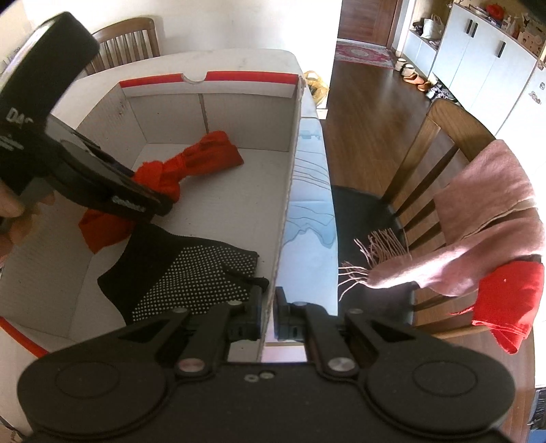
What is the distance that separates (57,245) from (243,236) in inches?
7.50

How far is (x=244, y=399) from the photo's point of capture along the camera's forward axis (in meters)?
0.046

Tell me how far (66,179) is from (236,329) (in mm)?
134

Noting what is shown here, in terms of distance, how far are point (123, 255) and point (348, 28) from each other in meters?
3.097

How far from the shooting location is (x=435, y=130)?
42.8 centimetres

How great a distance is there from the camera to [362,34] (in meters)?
2.060

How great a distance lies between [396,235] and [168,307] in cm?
58.0

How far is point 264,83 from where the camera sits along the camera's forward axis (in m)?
0.217

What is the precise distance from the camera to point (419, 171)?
49.95 inches

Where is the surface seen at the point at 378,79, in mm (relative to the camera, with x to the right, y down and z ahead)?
(972, -1373, 1796)

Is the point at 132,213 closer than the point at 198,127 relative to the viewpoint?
Yes

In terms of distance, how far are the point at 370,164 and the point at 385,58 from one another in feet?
5.837

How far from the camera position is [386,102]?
5.291ft

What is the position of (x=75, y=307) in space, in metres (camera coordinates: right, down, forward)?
(-0.207, 0.079, 0.206)

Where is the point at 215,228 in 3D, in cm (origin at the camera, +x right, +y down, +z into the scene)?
(-5.3, -0.5, 25.3)

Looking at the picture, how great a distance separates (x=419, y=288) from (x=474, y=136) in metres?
0.381

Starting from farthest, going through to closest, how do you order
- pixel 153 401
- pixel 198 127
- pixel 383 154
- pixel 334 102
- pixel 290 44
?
pixel 334 102 > pixel 383 154 > pixel 290 44 > pixel 198 127 > pixel 153 401

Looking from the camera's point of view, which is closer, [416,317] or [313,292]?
[313,292]

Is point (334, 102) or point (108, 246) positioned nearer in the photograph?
point (108, 246)

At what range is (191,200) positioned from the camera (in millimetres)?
269

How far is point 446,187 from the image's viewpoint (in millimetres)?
415

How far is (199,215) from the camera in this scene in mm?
260

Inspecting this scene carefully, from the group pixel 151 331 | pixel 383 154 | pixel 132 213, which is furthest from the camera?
pixel 383 154
